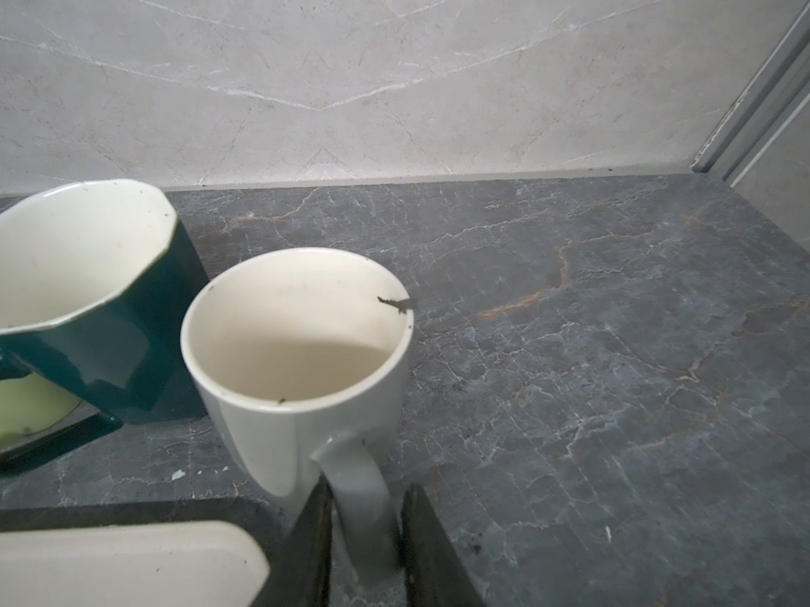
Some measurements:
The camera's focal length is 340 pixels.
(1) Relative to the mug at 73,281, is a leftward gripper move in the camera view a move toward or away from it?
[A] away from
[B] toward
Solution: [B]
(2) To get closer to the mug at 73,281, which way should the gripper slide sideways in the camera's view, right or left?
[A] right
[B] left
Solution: [B]
